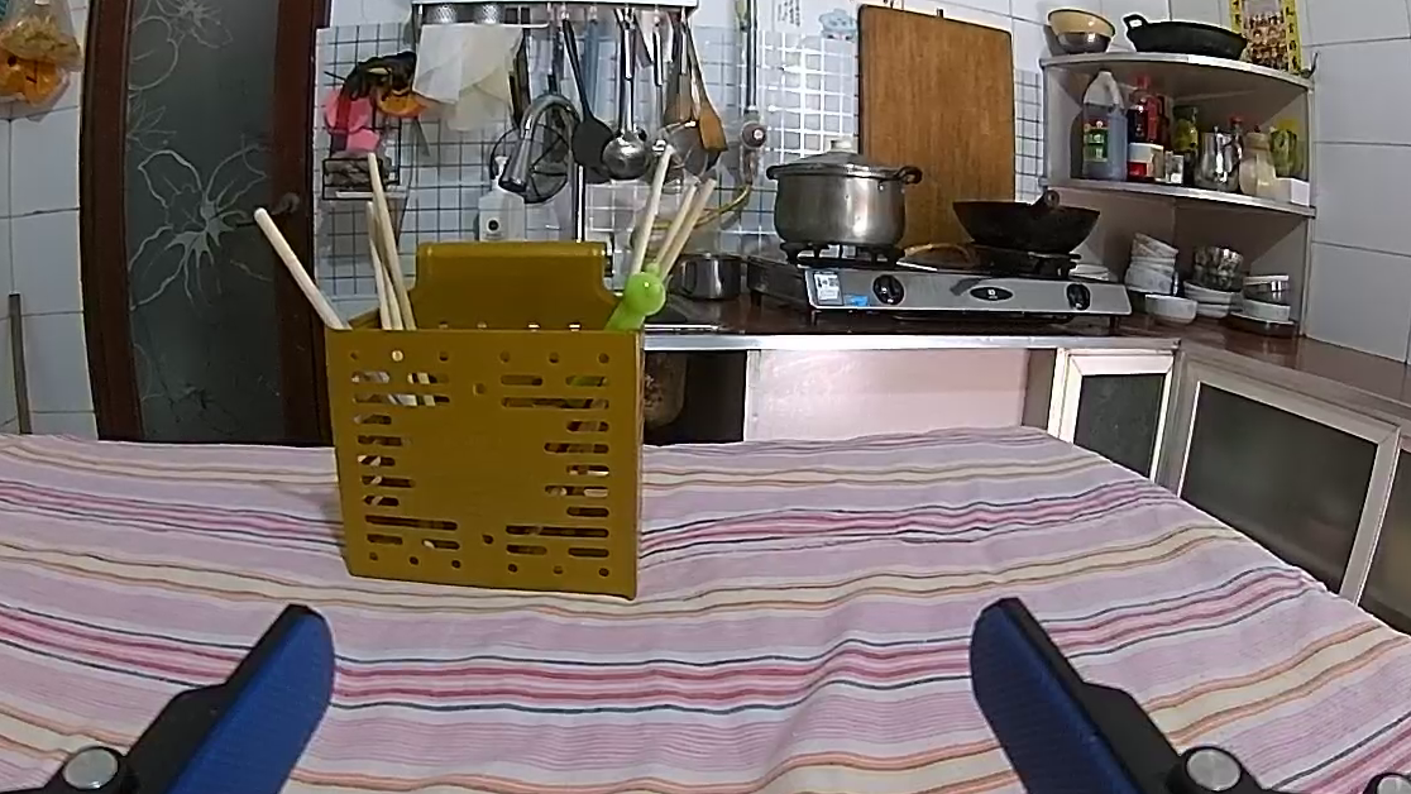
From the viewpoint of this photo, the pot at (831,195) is 4.3 feet away.
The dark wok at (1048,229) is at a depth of 4.4 feet.
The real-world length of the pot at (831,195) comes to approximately 0.8 feet.
